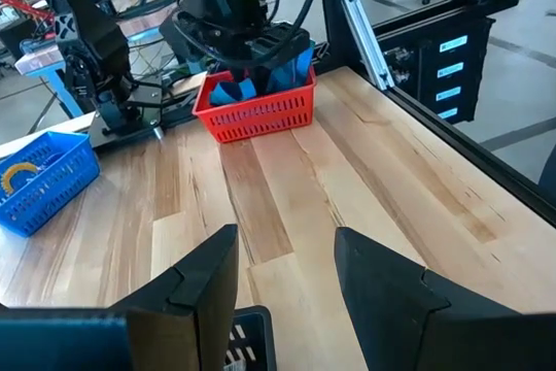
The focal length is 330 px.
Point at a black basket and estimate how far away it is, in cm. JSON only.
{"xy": [250, 348], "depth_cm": 20.9}
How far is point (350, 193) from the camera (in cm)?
31.8
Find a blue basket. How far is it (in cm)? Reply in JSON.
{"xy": [22, 210], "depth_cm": 39.0}
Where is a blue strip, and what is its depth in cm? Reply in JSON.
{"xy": [452, 92], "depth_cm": 57.0}
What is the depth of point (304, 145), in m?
0.394
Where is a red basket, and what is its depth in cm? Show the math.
Pixel: (280, 111)
Edge pixels: (193, 108), (312, 104)
Size in pixels = sqrt((312 - 193)**2 + (108 - 104)**2) = 119 px
Real size ~ 14.7 cm
Distance = focal length * real size / size in pixels = 330 * 14.7 / 119 = 40.8 cm
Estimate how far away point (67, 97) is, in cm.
145.9
